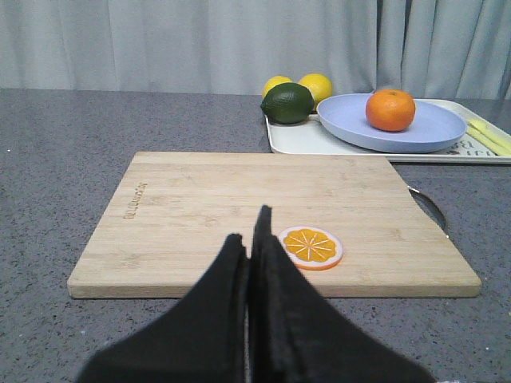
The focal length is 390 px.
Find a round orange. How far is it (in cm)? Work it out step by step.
Location: (391, 107)
Edge pixels: (366, 110), (414, 110)
Size in pixels = 414 - 366 = 48 px
Actual size ≈ 7.2 cm
Depth = focal length * actual size / size in pixels = 390 * 7.2 / 48 = 58.5 cm
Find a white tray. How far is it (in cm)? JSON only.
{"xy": [307, 137], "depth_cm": 61.9}
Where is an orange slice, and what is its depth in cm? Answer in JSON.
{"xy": [313, 249], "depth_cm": 34.1}
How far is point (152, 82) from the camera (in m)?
0.797
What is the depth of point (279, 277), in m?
0.090
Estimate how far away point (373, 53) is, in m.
0.776
